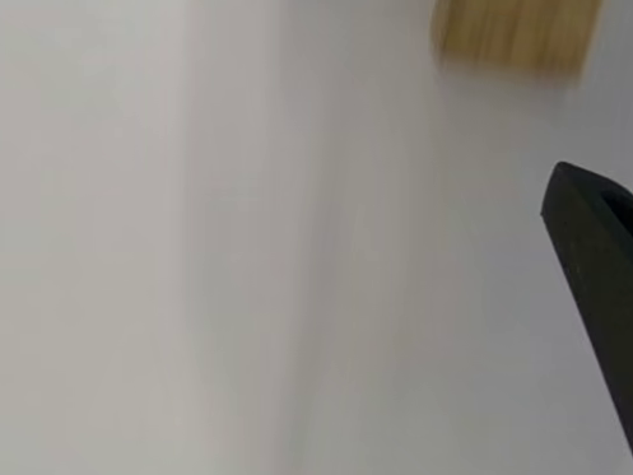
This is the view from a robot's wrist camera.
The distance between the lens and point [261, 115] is 21.3 cm.
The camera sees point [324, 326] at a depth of 23.8 cm.
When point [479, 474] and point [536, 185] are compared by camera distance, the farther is point [479, 474].
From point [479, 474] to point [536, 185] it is 9.4 cm.
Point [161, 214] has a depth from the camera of 22.8 cm.
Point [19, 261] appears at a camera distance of 24.0 cm.
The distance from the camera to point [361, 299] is 23.3 cm.
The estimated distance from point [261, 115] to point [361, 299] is 5.9 cm.
